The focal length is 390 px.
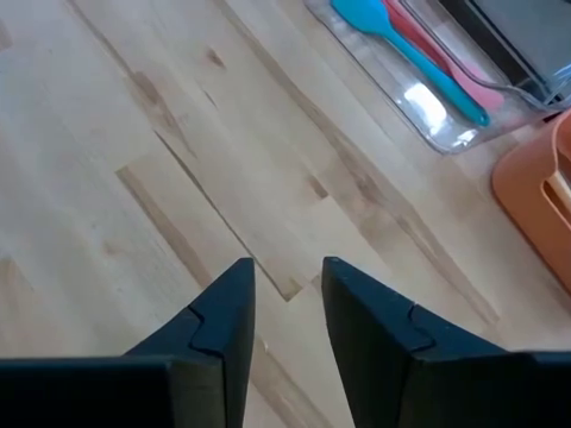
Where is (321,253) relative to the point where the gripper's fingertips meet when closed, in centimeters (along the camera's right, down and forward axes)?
(2.5, 1.4, 20.3)

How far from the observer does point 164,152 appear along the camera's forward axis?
0.971ft

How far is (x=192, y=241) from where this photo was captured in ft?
0.928

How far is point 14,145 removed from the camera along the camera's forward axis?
26.2 cm

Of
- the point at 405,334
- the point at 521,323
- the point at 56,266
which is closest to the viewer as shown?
the point at 405,334

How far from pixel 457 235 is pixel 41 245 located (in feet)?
1.107

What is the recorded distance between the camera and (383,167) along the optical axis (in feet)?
1.169

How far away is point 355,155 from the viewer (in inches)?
13.79

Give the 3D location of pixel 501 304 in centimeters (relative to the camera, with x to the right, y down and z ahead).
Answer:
(19.0, 8.0, 35.3)

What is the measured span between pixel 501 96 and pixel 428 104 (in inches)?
3.35

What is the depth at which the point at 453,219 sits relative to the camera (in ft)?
1.195

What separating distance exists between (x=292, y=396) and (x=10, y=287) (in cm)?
20.2

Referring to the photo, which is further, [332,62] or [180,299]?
[332,62]

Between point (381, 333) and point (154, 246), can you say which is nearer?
point (381, 333)

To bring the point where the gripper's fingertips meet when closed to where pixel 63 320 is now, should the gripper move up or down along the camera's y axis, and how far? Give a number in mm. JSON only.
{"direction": "down", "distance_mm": 51}

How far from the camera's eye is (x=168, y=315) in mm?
263

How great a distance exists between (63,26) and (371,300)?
1.114ft

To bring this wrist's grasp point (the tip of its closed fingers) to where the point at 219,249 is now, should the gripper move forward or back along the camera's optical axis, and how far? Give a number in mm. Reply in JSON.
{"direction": "forward", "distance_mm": 178}

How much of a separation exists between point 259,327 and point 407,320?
22.2cm

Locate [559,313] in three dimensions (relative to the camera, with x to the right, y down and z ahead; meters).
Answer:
(0.251, 0.091, 0.370)

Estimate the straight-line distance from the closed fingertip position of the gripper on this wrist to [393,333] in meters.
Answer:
0.045

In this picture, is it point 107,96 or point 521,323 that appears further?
point 521,323

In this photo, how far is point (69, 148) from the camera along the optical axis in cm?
27.4

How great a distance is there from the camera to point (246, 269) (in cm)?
9.5

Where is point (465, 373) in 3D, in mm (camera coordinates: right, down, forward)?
(22, 20, 50)

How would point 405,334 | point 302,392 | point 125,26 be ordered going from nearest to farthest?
point 405,334 < point 302,392 < point 125,26

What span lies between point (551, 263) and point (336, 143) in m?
0.232
